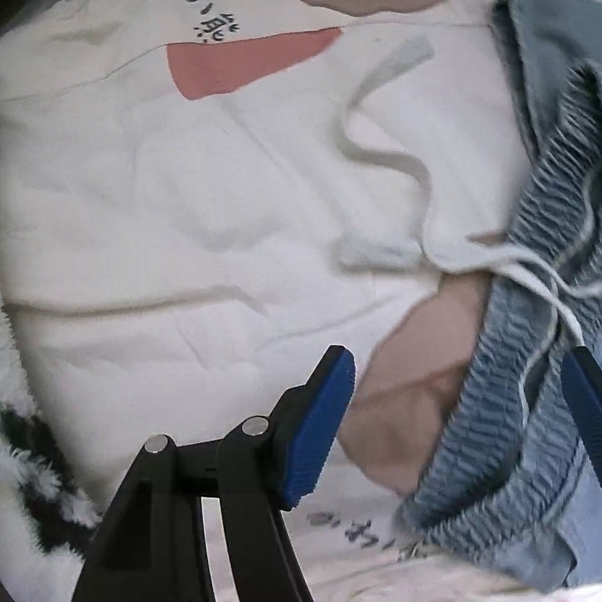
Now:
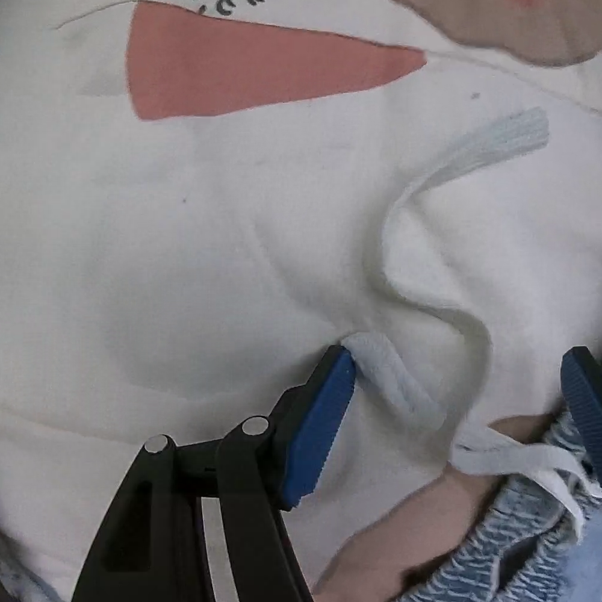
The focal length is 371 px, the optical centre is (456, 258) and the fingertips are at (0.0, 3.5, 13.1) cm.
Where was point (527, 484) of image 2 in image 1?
[509, 287]
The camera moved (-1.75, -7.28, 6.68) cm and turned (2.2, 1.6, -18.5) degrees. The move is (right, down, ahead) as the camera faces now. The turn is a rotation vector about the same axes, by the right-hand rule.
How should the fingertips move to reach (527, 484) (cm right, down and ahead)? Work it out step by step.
Match in image 1: (509, 287)
Lens distortion: too large to triangulate
Estimated depth: about 14.4 cm
Right of the camera: about 3.2 cm
Down from the camera: about 10.3 cm
Offset = (right, down, depth) - fingertips = (3.2, 10.3, 14.4) - (0.0, 3.5, 13.1) = (3.2, 6.8, 1.3) cm
Would closing now pinch that exact spot? no
